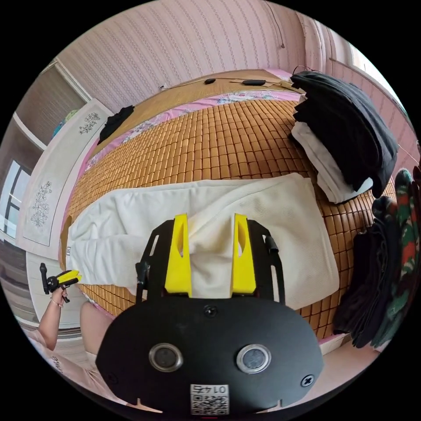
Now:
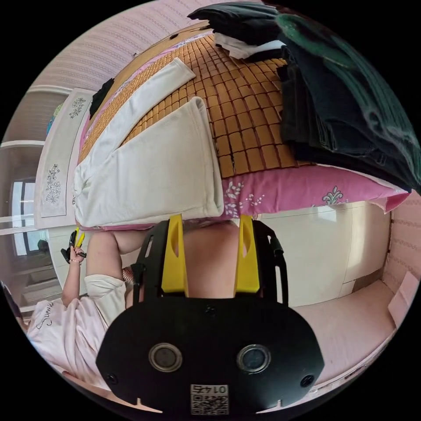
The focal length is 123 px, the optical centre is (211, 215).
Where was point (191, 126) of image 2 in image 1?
hidden
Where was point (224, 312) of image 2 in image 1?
on the gripper
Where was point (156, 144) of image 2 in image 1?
hidden
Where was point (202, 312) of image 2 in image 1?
on the gripper
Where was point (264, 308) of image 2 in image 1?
on the gripper
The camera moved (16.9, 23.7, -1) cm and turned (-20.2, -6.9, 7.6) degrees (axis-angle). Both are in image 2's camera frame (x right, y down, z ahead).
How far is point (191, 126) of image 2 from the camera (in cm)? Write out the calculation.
In image 1: hidden, so can't triangulate
Estimated depth ≈ 18.4 cm
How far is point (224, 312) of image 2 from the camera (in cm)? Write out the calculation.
In image 1: it moves with the camera, so can't triangulate
Estimated depth ≈ 4.3 cm
